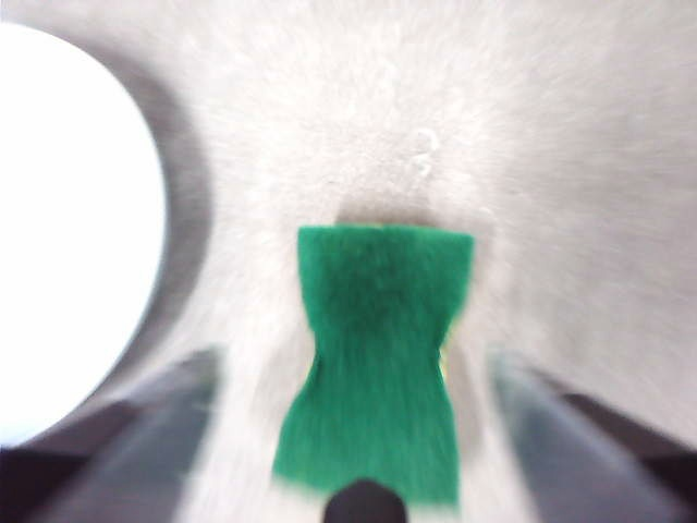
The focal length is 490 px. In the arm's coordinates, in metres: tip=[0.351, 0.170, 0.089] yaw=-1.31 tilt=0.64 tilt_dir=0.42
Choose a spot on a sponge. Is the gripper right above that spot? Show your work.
Sponge: pixel (380, 365)
Going straight down, the gripper lands at: (370, 363)
Gap right in the picture: about 0.003 m
Gap up in the picture: about -0.001 m
Picture right, in the arm's axes = (cos(yaw), sin(yaw)) = (cos(-1.31), sin(-1.31)) = (0.258, -0.966)
Picture up, in the arm's axes = (-sin(yaw), cos(yaw)) = (0.966, 0.258)
Move = gap right * picture right + gap up * picture up = 0.003 * (0.258, -0.966) + (-0.001) * (0.966, 0.258) = (0.000, -0.003) m
Target = tip + move = (0.351, 0.170) + (0.000, -0.003) = (0.351, 0.167) m
Length of the move = sqrt(0.000^2 + (-0.003)^2) = 0.003 m
Lined up (within 0.02 m)? 0.003 < 0.02, so yes
